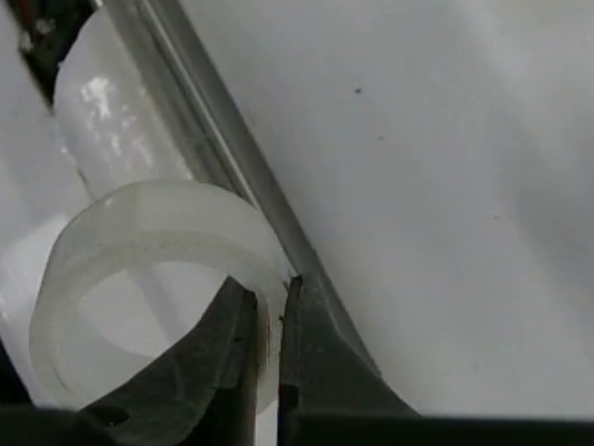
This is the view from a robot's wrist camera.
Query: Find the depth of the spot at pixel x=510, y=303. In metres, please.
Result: 0.273 metres
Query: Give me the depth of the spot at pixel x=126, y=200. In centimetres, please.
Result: 13.3 centimetres
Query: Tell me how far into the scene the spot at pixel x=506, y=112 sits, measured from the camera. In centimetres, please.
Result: 24.2 centimetres
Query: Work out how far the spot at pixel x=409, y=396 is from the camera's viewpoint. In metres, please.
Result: 0.341 metres
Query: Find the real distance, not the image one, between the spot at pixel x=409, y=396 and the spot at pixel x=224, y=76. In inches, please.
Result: 7.1 inches
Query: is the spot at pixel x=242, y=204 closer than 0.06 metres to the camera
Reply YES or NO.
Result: NO
